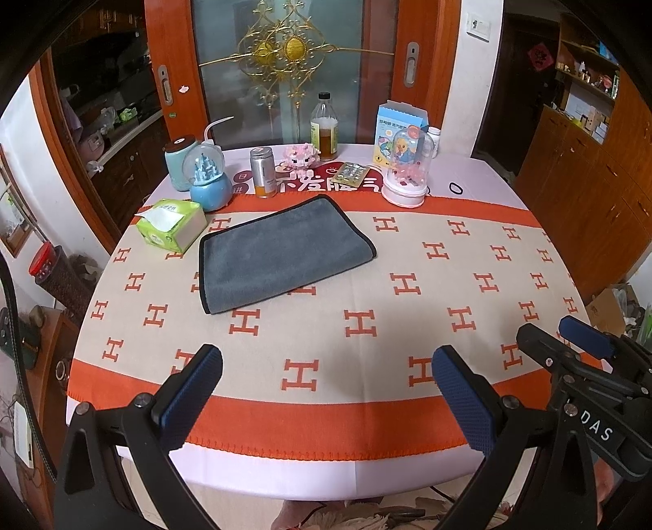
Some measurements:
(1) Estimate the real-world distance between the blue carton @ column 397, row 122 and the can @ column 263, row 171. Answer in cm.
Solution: 35.5 cm
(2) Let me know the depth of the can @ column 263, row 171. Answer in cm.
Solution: 49.5 cm
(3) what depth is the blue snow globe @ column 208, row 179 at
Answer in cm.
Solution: 47.6 cm
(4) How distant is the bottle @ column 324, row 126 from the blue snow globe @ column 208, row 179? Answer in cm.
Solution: 32.4 cm
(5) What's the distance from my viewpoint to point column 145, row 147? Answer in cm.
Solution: 125.7 cm
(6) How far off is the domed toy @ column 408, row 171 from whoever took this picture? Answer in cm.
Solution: 47.9 cm
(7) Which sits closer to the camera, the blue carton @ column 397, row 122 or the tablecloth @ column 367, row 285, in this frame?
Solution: the tablecloth
